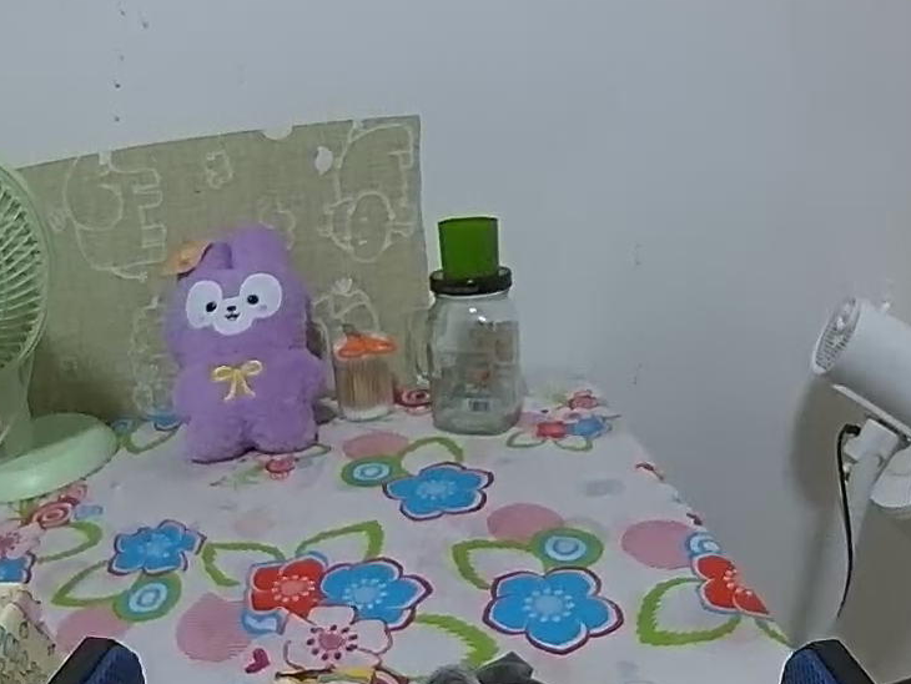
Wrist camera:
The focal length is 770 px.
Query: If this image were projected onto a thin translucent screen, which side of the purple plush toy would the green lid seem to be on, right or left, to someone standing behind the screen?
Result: Left.
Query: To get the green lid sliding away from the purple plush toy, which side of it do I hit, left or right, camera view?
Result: Left.
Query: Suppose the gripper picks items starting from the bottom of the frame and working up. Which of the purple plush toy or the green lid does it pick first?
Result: The purple plush toy.
